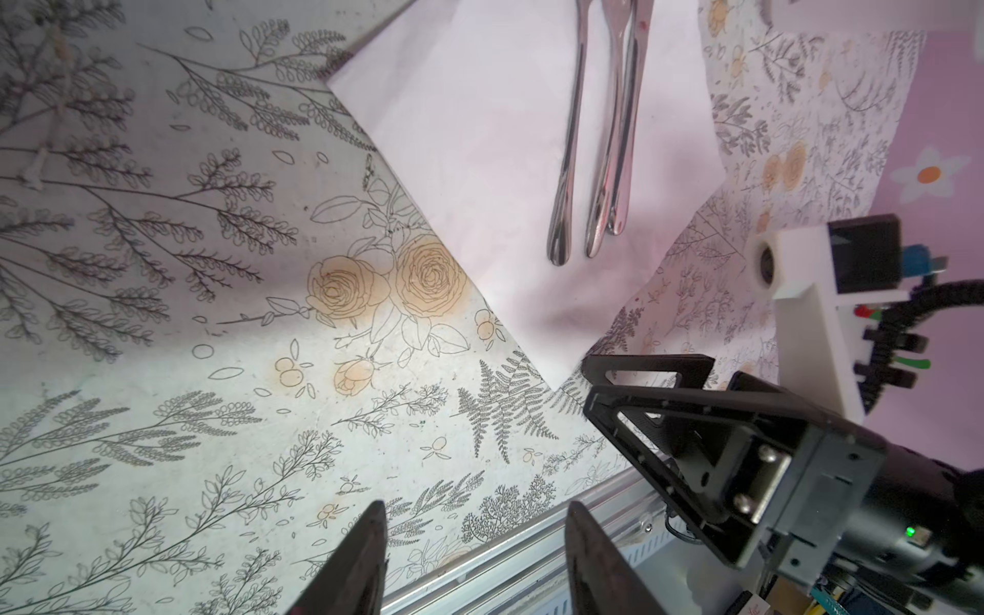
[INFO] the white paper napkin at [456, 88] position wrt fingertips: 0.3 in left, 4.1 in up, 4.4 in forward
